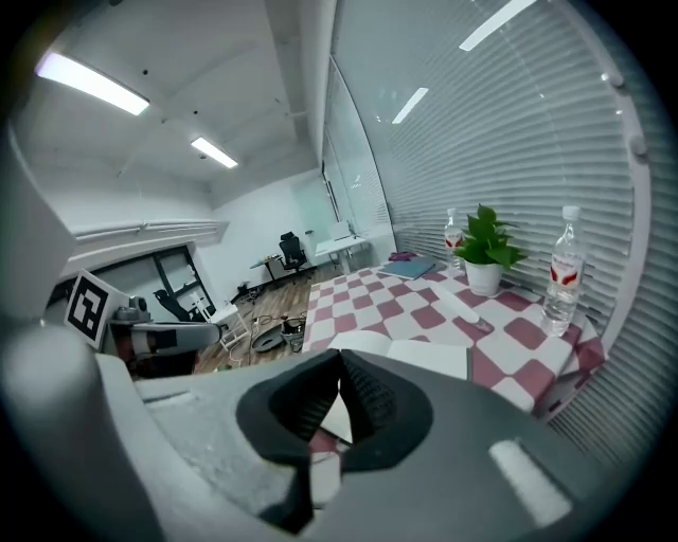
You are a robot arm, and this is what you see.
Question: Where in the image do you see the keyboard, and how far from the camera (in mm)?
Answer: This photo doesn't show any keyboard.

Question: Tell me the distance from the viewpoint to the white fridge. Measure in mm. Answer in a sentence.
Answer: No white fridge in view, so I can't say.

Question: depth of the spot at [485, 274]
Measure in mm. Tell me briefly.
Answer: 313 millimetres from the camera.

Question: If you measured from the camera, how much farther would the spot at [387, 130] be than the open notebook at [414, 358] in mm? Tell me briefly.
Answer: About 389 millimetres.

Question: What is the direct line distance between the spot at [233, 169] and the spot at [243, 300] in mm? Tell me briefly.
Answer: approx 3380 millimetres

